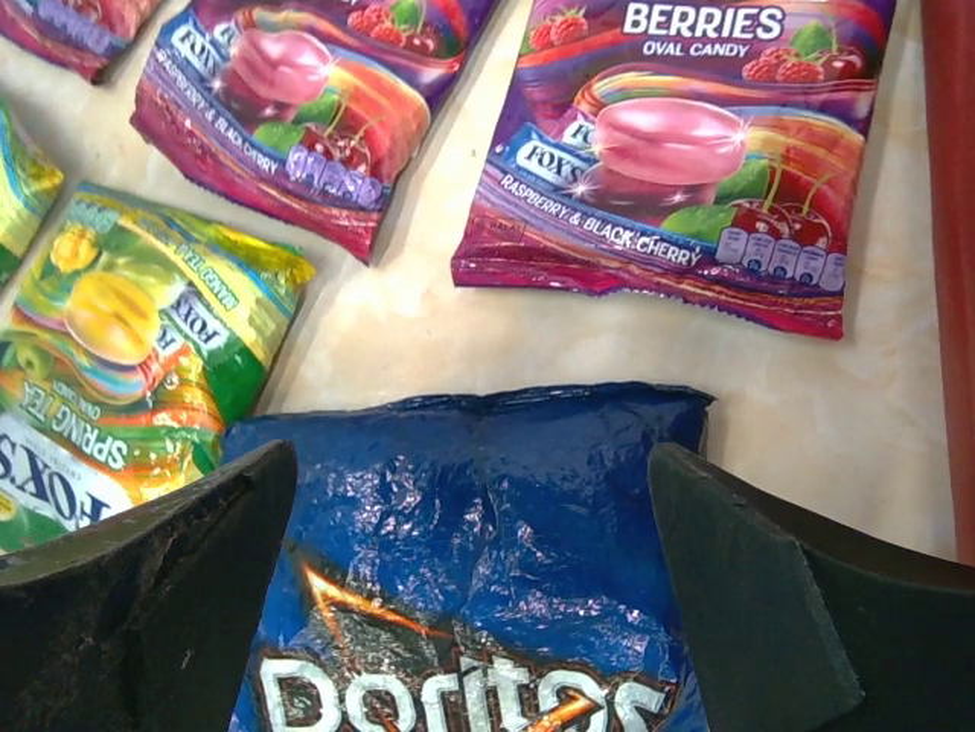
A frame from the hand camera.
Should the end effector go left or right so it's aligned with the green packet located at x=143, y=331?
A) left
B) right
A)

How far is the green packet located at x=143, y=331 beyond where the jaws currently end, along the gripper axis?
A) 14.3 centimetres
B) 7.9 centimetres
B)

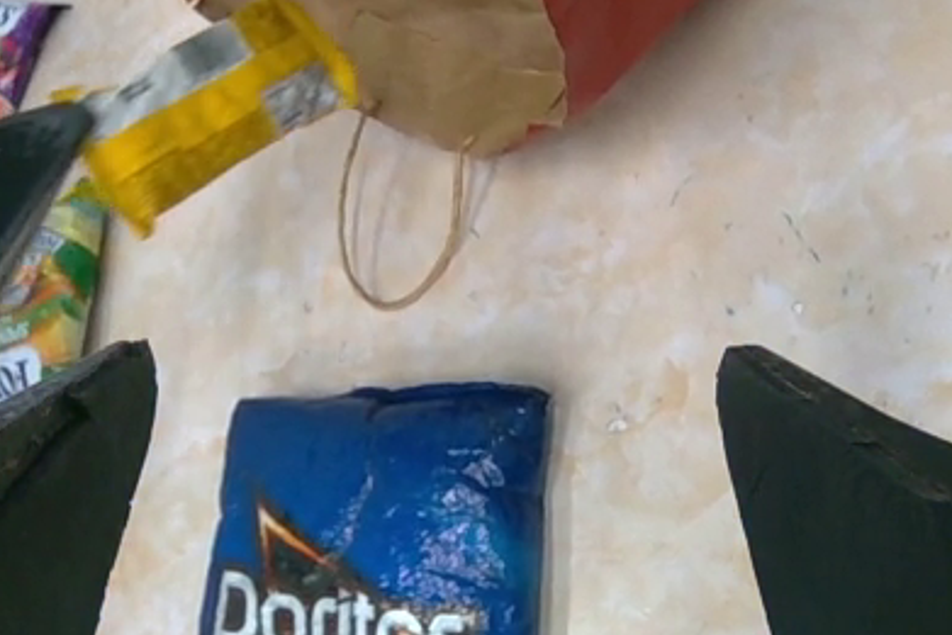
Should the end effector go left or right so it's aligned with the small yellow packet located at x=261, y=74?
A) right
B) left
B)

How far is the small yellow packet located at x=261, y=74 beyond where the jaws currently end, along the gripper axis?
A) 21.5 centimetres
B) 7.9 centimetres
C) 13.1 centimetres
A)

